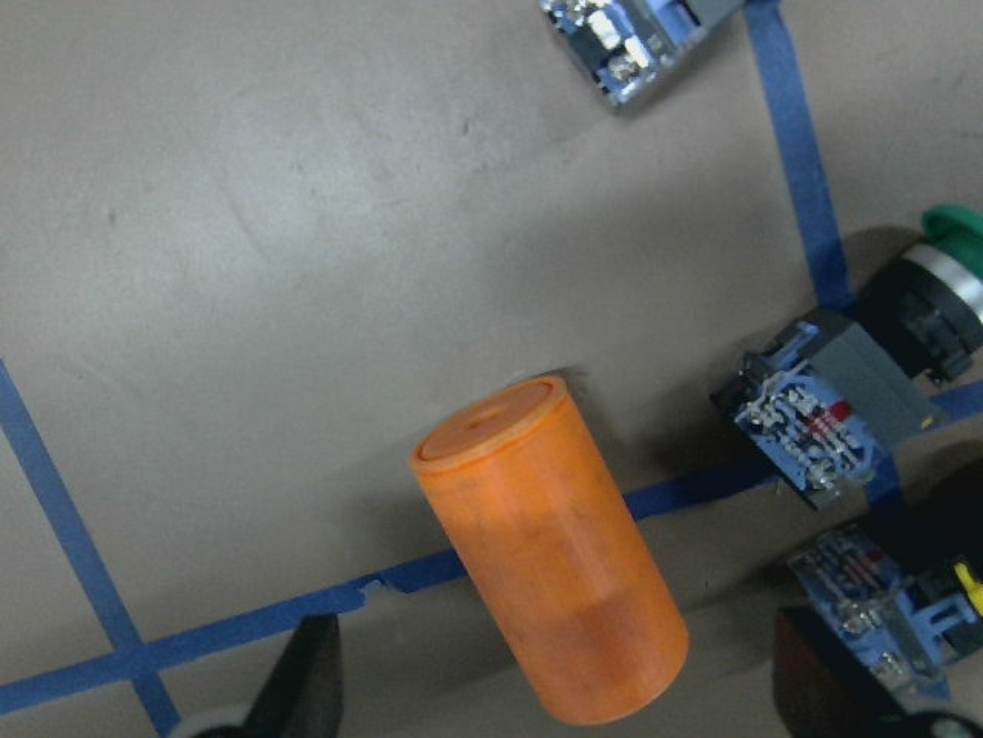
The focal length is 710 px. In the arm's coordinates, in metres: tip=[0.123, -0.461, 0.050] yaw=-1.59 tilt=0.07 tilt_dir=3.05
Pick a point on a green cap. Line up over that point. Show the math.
Green cap: at (954, 226)
Spot straight below the gripper: (547, 598)
Error right in the image ≈ 0.102 m
Error up in the image ≈ 0.086 m
Image right, in the arm's axes = (cos(yaw), sin(yaw)) = (cos(-1.59), sin(-1.59)) = (-0.019, -1.000)
Image up, in the arm's axes = (-sin(yaw), cos(yaw)) = (1.000, -0.019)
Move = error right · image right + error up · image up = 0.102 · (-0.019, -1.000) + 0.086 · (1.000, -0.019) = (0.084, -0.104) m
Goal = tip + move = (0.123, -0.461) + (0.084, -0.104) = (0.207, -0.565) m
Distance to move = √(0.084² + (-0.104)²) = 0.134 m
Lined up already (within 0.02 m)? 0.134 ≥ 0.02, so no
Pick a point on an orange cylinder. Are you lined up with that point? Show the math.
Orange cylinder: at (516, 483)
Spot straight below the gripper: (547, 598)
Error right in the image ≈ -0.007 m
Error up in the image ≈ 0.030 m
Image right, in the arm's axes = (cos(yaw), sin(yaw)) = (cos(-1.59), sin(-1.59)) = (-0.019, -1.000)
Image up, in the arm's axes = (-sin(yaw), cos(yaw)) = (1.000, -0.019)
Move = error right · image right + error up · image up = -0.007 · (-0.019, -1.000) + 0.030 · (1.000, -0.019) = (0.030, 0.006) m
Goal = tip + move = (0.123, -0.461) + (0.030, 0.006) = (0.153, -0.455) m
Distance to move = √(0.030² + 0.006²) = 0.031 m
Lined up (within 0.02 m)? 0.031 ≥ 0.02, so no
